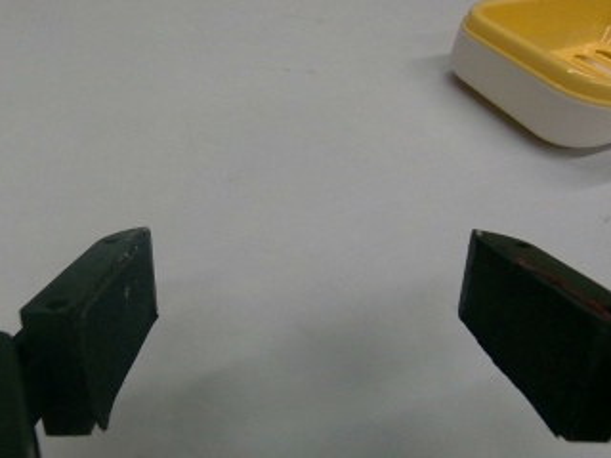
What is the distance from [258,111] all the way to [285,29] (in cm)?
13.9

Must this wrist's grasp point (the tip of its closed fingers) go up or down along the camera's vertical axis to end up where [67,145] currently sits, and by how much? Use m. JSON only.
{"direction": "up", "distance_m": 0.057}

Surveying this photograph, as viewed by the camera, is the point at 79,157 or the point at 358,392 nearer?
the point at 358,392

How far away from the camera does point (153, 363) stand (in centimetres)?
15.3

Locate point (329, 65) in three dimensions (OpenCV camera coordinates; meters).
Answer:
(0.019, -0.133, 0.342)

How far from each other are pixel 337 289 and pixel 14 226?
0.484 ft

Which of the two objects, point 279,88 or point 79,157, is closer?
point 79,157

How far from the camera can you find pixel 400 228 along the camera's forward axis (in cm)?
22.4

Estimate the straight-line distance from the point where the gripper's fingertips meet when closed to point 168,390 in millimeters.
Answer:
78

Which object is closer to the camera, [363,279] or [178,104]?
[363,279]

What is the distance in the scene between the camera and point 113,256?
7.8 centimetres

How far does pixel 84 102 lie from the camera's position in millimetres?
272

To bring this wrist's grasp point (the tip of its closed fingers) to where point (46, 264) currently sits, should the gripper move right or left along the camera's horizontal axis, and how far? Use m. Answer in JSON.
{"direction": "left", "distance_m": 0.108}

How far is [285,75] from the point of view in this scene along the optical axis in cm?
32.6

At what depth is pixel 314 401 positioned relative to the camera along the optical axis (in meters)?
0.157

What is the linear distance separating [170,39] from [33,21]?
0.126 metres

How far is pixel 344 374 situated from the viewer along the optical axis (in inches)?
6.53

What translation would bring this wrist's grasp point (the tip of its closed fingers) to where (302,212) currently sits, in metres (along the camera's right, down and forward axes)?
(-0.001, -0.016, 0.110)

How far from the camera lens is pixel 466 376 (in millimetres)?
172

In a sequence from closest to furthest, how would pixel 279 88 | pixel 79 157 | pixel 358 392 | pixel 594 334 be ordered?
pixel 594 334 < pixel 358 392 < pixel 79 157 < pixel 279 88

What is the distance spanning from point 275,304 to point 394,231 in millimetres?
78

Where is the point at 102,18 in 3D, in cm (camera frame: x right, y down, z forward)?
(-18.9, -19.6, 36.7)

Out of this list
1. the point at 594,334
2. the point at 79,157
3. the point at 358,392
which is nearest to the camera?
the point at 594,334

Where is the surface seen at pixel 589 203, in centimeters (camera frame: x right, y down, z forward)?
(16.3, -1.5, 25.5)

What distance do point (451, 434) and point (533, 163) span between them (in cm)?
19.1

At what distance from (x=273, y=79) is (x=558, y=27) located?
230 millimetres

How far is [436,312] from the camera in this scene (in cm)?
19.1
